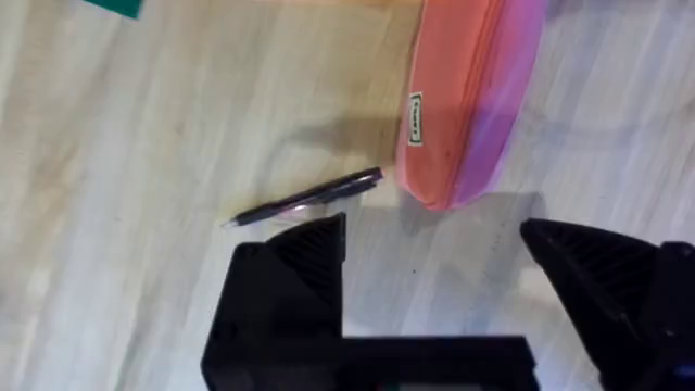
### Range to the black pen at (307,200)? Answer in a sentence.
Looking through the camera, the black pen at (307,200) is about 33.0 cm away.

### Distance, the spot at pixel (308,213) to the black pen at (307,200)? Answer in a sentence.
The direct distance between the spot at pixel (308,213) and the black pen at (307,200) works out to 1.2 cm.

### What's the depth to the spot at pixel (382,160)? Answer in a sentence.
The picture puts the spot at pixel (382,160) at a depth of 32.7 cm.

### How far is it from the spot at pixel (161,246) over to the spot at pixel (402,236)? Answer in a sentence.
The distance separating the spot at pixel (161,246) and the spot at pixel (402,236) is roughly 21.3 cm.

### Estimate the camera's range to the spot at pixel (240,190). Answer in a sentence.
The spot at pixel (240,190) lies at roughly 34.2 cm from the camera.

